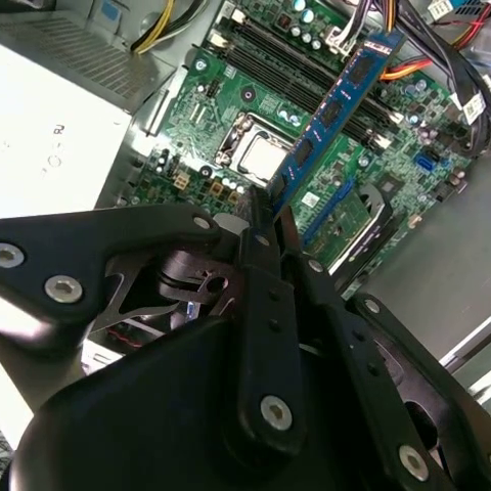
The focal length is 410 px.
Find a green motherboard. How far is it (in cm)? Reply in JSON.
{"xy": [258, 79], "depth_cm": 31.2}
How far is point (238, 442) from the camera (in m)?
0.06
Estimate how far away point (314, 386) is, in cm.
8.4
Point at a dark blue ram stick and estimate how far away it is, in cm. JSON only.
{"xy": [364, 69], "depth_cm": 13.7}
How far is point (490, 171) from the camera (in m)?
0.32
